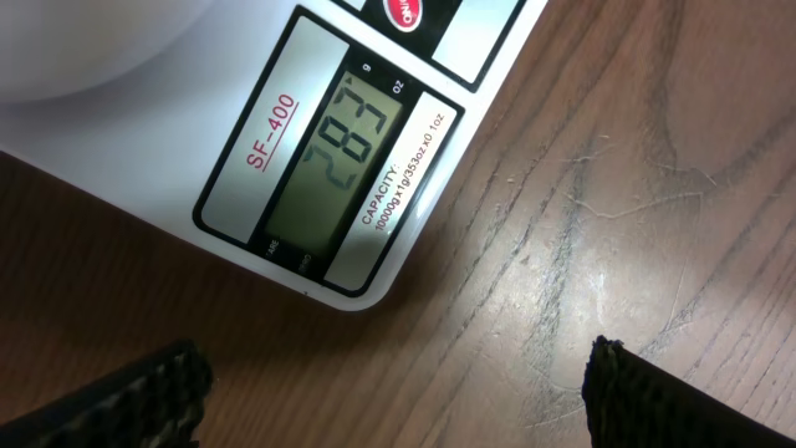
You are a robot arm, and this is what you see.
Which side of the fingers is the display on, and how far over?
Left: 1.7 cm
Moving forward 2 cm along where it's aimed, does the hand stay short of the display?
Yes
